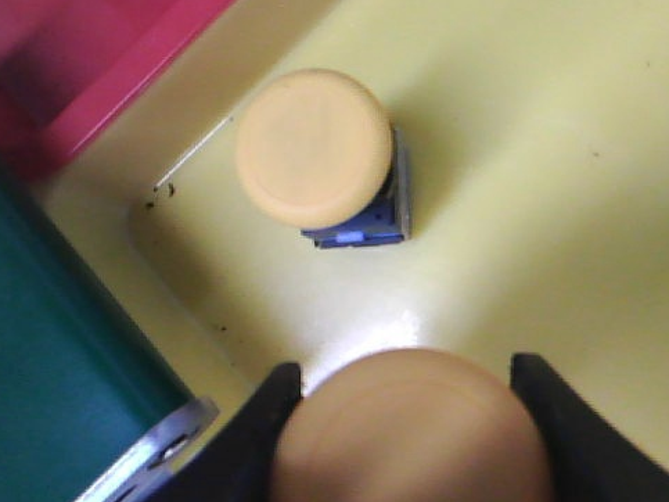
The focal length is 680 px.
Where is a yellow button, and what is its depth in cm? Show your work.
Pixel: (315, 137)
Edge pixels: (315, 70), (315, 228)
Apparent size = 228 - 70 = 158 px
True size ~ 3.7 cm
Depth = focal length * true size / apparent size = 680 * 3.7 / 158 = 15.9 cm
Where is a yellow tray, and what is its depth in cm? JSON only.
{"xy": [614, 88], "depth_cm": 22.2}
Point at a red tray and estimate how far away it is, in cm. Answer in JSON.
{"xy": [60, 53], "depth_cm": 25.2}
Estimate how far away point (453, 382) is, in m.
0.10
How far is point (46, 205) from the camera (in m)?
0.21
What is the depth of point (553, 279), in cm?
21.7
